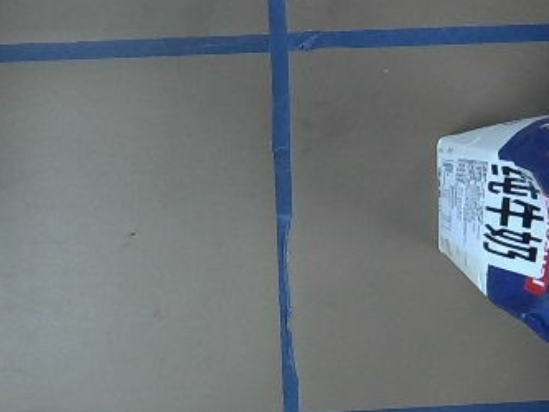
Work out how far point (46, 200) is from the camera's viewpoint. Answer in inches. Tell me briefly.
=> About 18.4 inches from the camera.
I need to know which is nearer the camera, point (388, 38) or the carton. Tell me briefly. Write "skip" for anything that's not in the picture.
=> The carton, by the look of it.
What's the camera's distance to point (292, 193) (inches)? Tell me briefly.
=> Around 18.4 inches.
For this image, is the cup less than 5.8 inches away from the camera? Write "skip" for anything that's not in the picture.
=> skip
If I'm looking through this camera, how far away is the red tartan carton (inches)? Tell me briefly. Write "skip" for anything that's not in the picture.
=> skip
